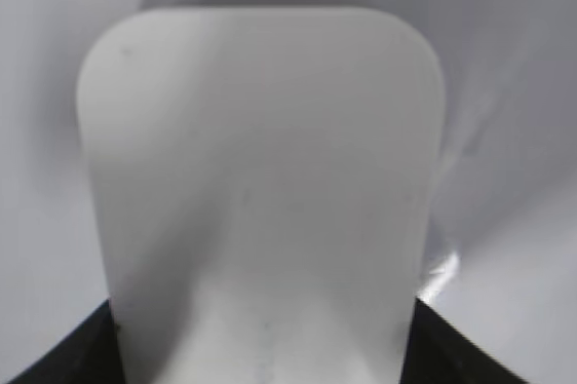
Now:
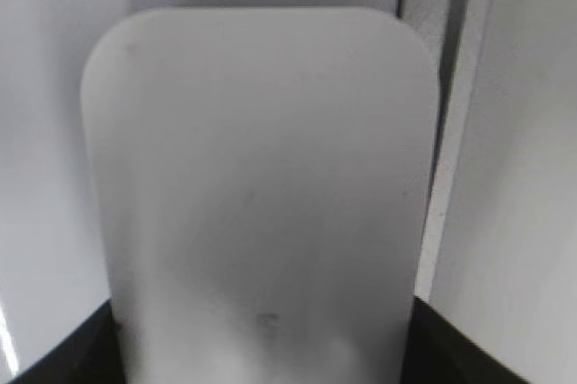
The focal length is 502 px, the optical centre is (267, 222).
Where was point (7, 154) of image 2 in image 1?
out of view
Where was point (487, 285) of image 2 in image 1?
out of view
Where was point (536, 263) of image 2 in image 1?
out of view
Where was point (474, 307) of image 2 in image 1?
out of view
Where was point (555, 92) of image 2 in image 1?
out of view
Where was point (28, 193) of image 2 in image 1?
out of view
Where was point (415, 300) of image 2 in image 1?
on the gripper
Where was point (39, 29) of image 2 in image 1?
out of view
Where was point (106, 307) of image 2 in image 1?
on the gripper
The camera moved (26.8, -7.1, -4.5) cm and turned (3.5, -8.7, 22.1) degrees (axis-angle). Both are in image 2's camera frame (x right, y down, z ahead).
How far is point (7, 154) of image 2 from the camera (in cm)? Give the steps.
Match in image 1: out of view, so can't triangulate
Depth ~ 12.6 cm
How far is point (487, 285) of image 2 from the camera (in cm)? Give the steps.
Match in image 1: out of view, so can't triangulate
Depth ~ 14.8 cm
